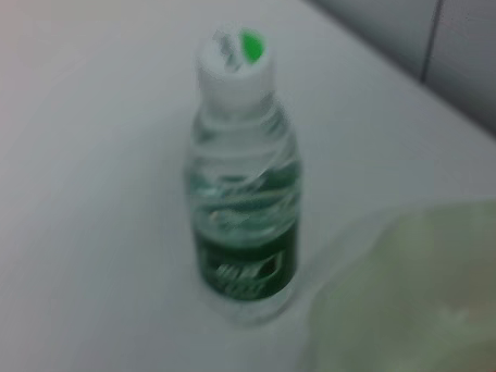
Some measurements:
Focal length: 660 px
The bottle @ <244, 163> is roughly 0.056 m across.
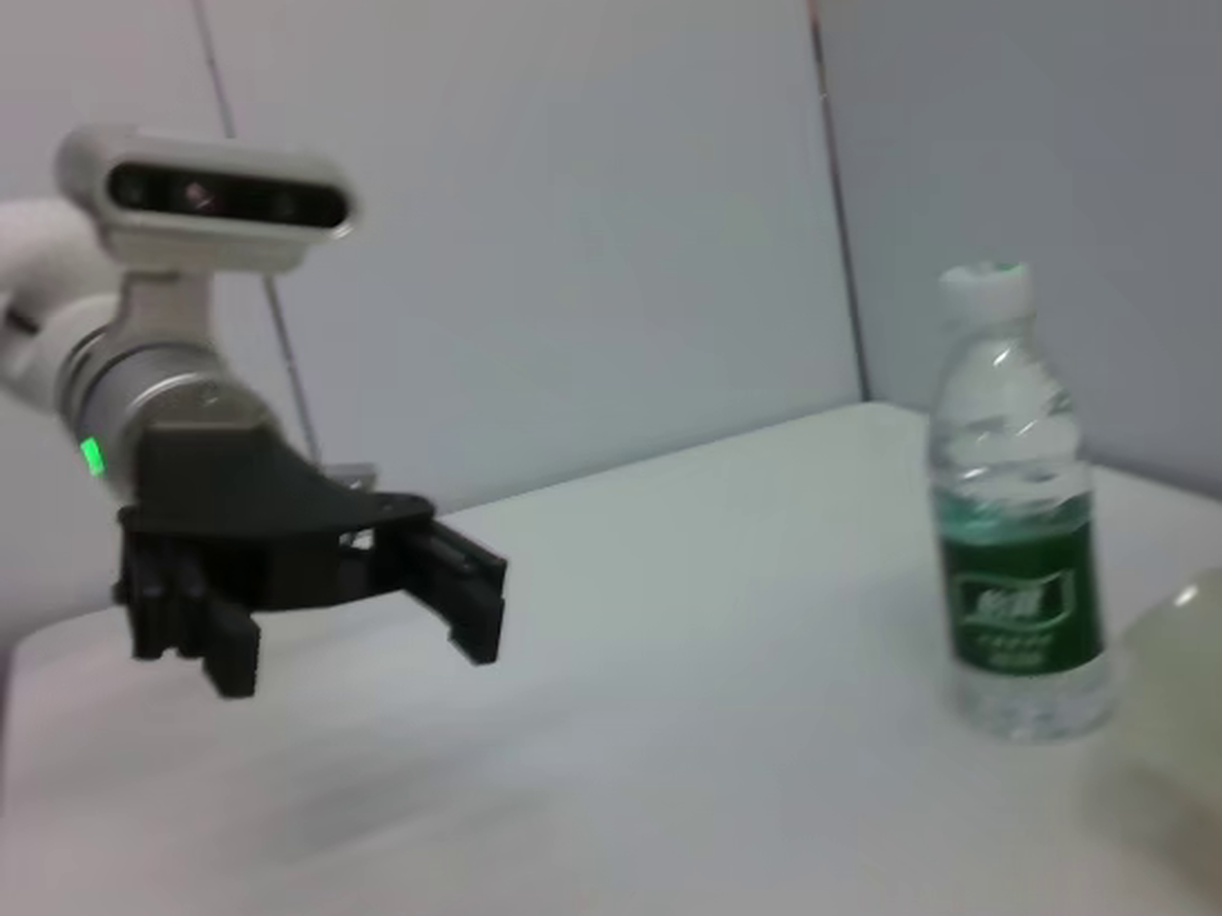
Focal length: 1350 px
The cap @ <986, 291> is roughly 0.029 m across.
